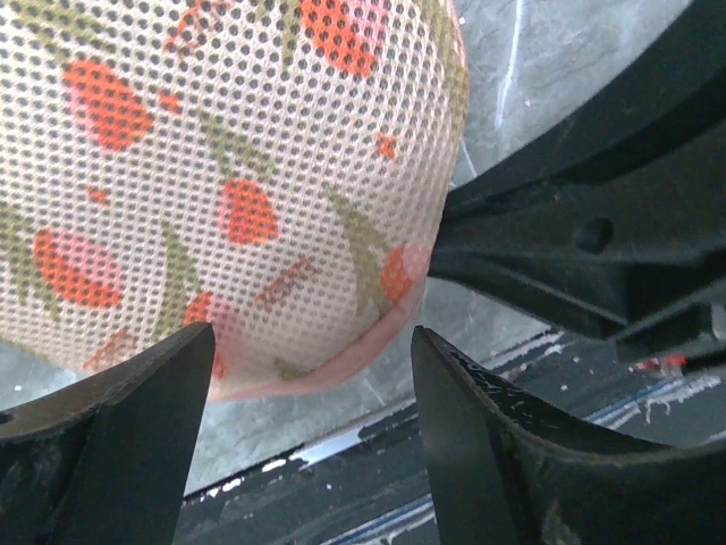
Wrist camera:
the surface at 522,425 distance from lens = 7.6 cm
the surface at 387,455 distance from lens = 24.2 cm
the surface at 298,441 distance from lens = 22.7 cm
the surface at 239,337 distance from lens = 15.1 cm
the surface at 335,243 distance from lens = 14.1 cm
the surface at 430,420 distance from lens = 12.2 cm
